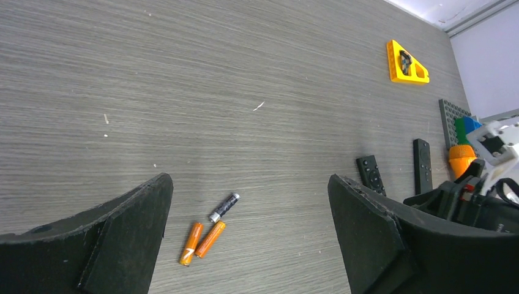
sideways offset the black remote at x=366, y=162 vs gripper Right: 180mm
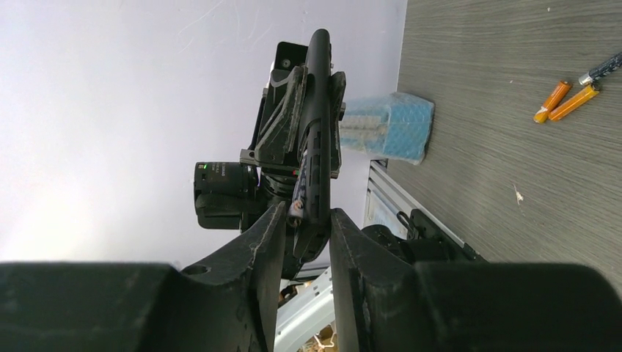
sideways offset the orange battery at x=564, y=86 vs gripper Right: 230mm
